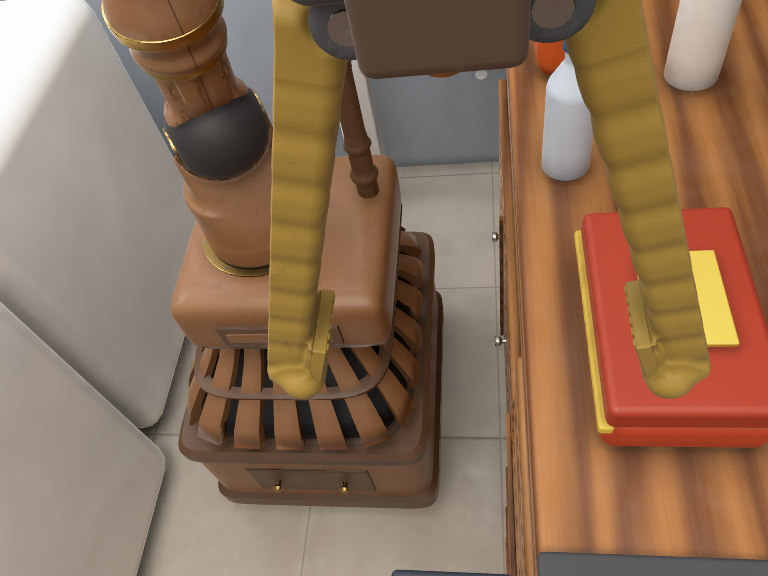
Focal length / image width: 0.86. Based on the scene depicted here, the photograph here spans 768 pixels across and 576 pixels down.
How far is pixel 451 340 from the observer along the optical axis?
178.4 centimetres

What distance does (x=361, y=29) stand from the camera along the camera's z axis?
0.117 m

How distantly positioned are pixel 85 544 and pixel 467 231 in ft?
4.202

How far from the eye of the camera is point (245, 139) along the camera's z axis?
3.019 feet

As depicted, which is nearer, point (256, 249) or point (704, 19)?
point (704, 19)

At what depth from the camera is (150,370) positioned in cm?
168.7

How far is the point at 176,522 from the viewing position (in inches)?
63.04

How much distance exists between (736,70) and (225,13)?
1.360 meters

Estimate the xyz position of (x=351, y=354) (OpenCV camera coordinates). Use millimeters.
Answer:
(-60, 124, 1230)

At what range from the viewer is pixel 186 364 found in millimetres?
1865

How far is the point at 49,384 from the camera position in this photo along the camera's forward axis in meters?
1.227

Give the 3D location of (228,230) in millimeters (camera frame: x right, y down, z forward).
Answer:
(-240, -89, 1020)

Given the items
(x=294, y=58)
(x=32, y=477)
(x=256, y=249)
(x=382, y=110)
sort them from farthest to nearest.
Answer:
(x=382, y=110) → (x=32, y=477) → (x=256, y=249) → (x=294, y=58)

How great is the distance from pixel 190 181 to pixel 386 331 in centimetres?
38.8

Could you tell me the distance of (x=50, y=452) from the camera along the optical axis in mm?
1225

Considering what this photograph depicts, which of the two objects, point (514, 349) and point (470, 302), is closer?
point (514, 349)

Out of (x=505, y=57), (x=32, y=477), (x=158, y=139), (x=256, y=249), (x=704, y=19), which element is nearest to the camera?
(x=505, y=57)

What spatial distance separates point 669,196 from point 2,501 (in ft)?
4.009

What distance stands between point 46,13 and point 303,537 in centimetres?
128.8

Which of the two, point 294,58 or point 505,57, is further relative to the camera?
point 294,58

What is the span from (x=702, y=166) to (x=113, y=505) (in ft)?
4.277

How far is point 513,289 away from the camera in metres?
1.129

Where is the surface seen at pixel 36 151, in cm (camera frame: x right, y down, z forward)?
(-67.3, -26.4, 128.3)
